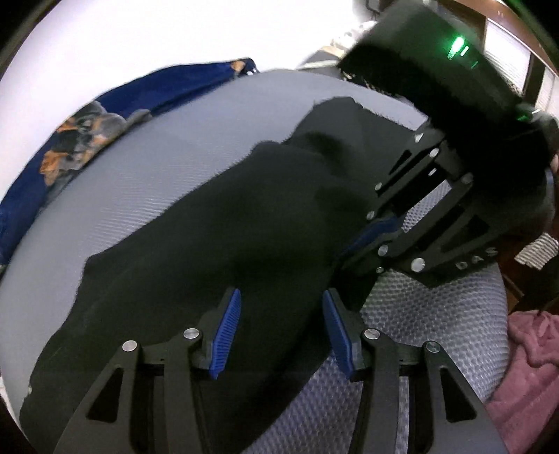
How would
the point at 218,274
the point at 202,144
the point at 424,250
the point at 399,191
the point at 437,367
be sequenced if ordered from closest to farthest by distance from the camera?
the point at 437,367 < the point at 424,250 < the point at 399,191 < the point at 218,274 < the point at 202,144

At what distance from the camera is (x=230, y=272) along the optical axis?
157 millimetres

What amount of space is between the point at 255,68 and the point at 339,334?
74.5cm

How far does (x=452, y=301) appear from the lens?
0.475ft

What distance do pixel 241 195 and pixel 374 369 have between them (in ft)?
0.576

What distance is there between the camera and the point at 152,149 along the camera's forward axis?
0.998ft

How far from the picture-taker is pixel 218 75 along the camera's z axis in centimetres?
44.4

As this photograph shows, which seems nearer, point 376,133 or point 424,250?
point 424,250

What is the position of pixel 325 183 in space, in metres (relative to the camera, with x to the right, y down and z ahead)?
(0.046, -0.055, 0.214)

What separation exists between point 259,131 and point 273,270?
0.247 m

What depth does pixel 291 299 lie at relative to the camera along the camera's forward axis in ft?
0.484

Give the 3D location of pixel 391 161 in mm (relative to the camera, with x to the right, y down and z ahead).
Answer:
(160, -107, 265)

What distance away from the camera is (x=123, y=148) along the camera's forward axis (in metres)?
0.322

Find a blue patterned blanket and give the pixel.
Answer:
(73, 139)

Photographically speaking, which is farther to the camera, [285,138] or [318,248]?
[285,138]

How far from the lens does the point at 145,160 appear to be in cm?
28.7

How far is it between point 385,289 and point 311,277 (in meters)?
0.069

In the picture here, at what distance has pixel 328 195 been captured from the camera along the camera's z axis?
20.4cm
